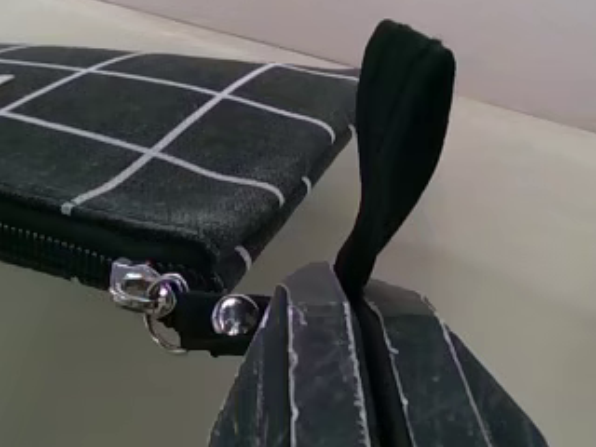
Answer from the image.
Figure out whether the spot at pixel 224,263 or the spot at pixel 269,399 is nearer the camera.
the spot at pixel 269,399

How far from the camera would you say the black zipper strap located at 395,146 is (mm)?
85 mm

Which is closer: the spot at pixel 254,66, the spot at pixel 252,442?
the spot at pixel 252,442

Checking: how far is the spot at pixel 84,62 from my camera right now (mm)?
182 mm

Estimate depth: the spot at pixel 4,142. [mm]
135 mm

How far away from the viewer does the spot at pixel 382,365 sit (mm)?
70 mm

